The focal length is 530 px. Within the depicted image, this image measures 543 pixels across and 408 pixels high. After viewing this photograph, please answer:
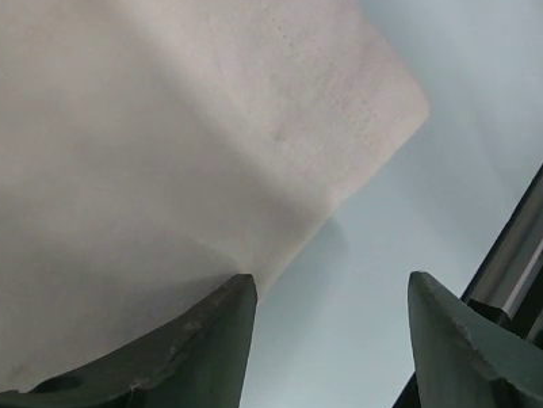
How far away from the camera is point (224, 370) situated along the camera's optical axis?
120 mm

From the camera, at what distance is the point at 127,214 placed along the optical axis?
0.426 feet

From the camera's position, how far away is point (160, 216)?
0.14m

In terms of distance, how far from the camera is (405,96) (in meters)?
0.17

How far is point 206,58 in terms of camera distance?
0.13m

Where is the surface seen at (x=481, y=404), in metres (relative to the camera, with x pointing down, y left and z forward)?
(0.031, -0.032, 0.076)

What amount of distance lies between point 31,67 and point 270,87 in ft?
0.19

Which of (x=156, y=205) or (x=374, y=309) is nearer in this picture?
(x=156, y=205)

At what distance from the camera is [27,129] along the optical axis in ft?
0.38

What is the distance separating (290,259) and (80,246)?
0.205ft

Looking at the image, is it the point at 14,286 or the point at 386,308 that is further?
the point at 386,308

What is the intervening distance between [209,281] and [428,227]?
0.09m

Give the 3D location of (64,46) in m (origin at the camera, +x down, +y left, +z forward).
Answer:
(-0.033, 0.044, 0.118)

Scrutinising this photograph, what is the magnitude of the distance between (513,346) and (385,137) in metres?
0.10

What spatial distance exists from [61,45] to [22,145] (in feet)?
0.07

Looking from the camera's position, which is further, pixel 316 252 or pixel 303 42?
pixel 316 252

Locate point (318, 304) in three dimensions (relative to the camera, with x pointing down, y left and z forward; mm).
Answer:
(33, -16, 173)

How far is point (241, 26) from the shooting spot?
13.7 centimetres

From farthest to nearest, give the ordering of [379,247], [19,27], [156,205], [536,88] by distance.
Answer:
[536,88]
[379,247]
[156,205]
[19,27]

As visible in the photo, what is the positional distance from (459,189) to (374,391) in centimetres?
8.6

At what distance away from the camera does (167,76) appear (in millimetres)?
129

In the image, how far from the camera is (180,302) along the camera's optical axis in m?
0.14

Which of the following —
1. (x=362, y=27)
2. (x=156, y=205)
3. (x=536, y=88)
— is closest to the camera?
(x=156, y=205)
